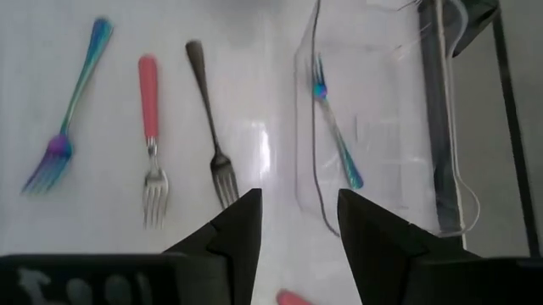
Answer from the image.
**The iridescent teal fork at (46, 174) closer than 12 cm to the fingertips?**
no

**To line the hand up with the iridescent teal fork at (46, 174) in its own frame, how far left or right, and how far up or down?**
left: 24.7 cm, down: 6.3 cm

